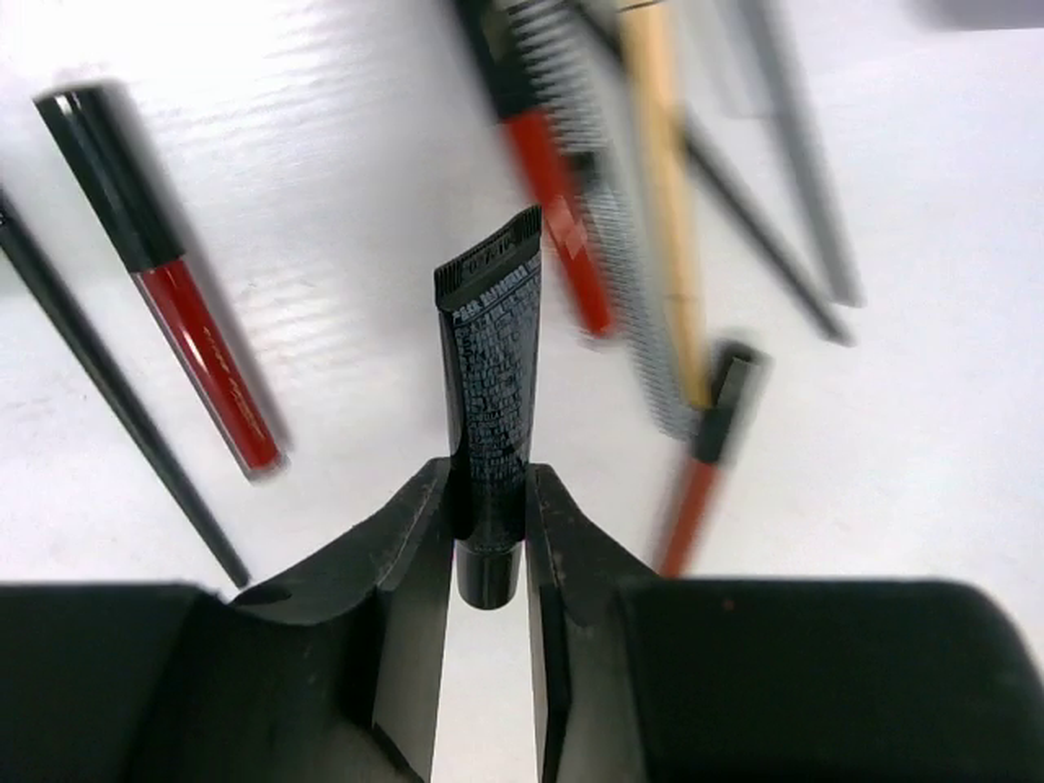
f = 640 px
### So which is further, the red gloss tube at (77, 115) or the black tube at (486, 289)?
red gloss tube

